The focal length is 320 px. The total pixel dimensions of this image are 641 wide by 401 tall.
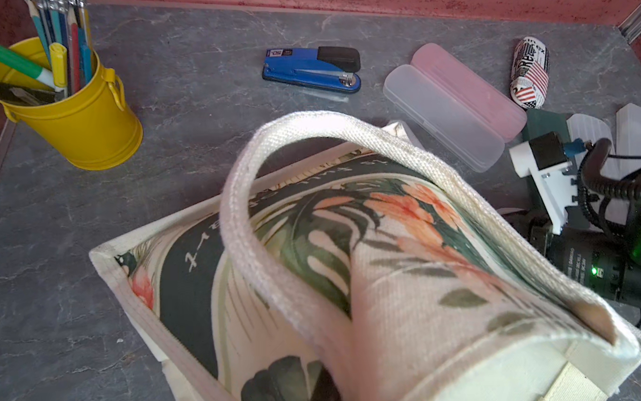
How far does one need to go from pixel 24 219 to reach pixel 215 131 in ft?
0.747

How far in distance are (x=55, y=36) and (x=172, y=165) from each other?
0.168 meters

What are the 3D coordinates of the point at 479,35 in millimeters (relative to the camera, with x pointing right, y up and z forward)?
(323, 314, 600)

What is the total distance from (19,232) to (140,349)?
0.192m

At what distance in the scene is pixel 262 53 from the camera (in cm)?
53.6

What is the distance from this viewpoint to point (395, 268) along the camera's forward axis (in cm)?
9.1

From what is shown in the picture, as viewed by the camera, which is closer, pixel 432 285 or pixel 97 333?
pixel 432 285

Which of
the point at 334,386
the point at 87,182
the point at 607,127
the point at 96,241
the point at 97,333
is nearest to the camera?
the point at 334,386

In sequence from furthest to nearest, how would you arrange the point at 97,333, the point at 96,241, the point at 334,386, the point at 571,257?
the point at 96,241
the point at 97,333
the point at 571,257
the point at 334,386

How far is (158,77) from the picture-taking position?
19.82 inches

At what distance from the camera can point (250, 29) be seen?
557 mm

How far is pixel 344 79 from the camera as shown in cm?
50.4

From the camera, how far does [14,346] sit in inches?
14.19

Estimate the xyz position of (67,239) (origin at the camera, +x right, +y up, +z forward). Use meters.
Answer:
(-0.285, -0.040, 0.403)

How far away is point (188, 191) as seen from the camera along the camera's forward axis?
0.434 metres

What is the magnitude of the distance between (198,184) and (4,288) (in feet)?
0.686

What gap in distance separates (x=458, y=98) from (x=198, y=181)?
0.413 metres

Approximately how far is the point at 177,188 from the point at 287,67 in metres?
0.229

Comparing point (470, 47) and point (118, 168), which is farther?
point (470, 47)

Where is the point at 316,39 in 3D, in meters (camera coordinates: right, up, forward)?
(-0.004, 0.267, 0.558)

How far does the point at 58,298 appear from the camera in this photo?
1.245 ft

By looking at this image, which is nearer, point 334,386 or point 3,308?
point 334,386

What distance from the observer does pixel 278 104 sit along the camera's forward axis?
49.8 cm
